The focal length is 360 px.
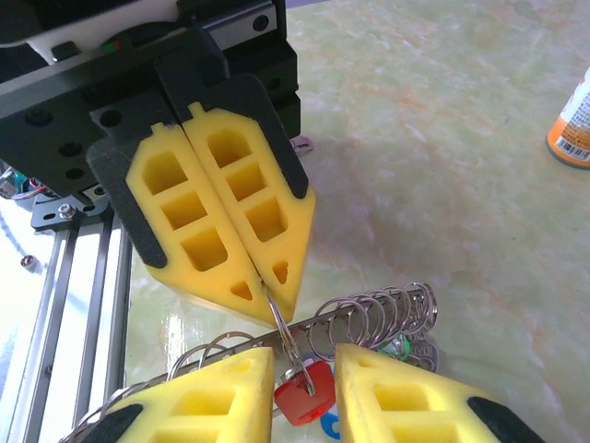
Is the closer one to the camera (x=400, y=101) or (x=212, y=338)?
(x=212, y=338)

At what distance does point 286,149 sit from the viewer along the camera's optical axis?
4.13 inches

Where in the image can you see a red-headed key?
[309, 397]

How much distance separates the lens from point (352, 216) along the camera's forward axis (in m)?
0.29

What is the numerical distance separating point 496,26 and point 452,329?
39.7 cm

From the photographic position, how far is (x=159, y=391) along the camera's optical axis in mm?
68

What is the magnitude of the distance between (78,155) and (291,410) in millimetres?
107

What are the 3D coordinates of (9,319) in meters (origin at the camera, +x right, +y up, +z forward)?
(-0.218, -0.074, 0.269)

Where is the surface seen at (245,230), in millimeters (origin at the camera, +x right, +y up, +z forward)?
(-14, -2, 101)

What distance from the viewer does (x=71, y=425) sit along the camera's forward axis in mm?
225

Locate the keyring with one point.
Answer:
(369, 318)

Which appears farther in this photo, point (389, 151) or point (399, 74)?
point (399, 74)

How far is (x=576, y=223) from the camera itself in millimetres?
272

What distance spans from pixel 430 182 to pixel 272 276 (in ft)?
0.80

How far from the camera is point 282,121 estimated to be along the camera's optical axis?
6.27 inches

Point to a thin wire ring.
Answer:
(288,337)

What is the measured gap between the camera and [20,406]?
234mm

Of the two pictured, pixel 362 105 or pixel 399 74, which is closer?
pixel 362 105

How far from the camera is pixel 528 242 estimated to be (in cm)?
26.7

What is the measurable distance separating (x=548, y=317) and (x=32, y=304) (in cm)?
37.2
